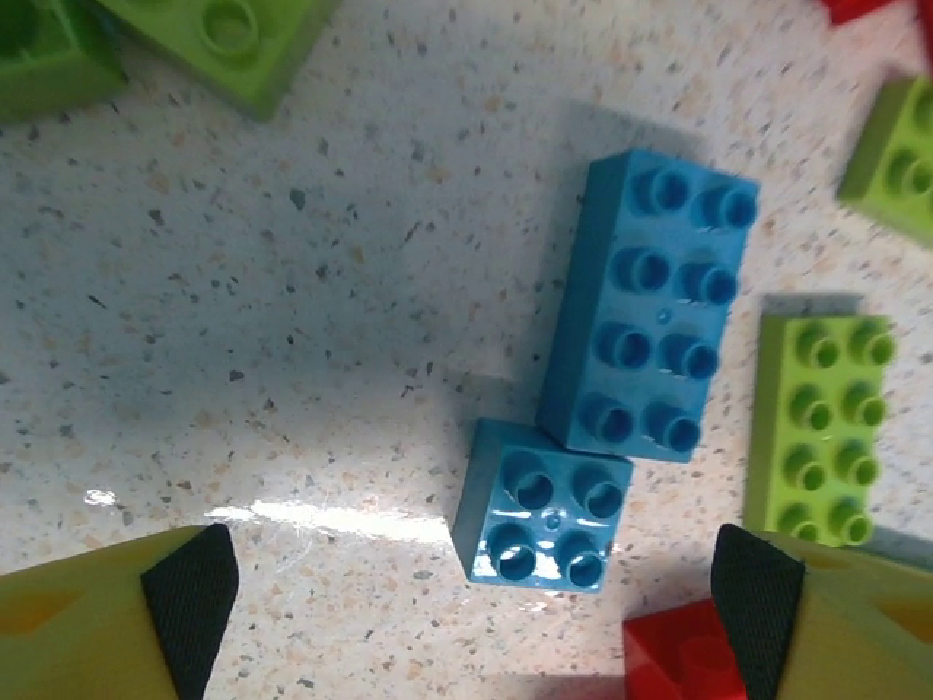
How much length does the light blue lego at 665,222 have?

I make the light blue lego at 665,222 about 6.1 centimetres.

Checking: how far is the lime green brick at 821,409 from my camera right now?

Maybe 14.3 centimetres.

Grasp planning: width of the light blue lego at 665,222?

Just about 3.4 centimetres.

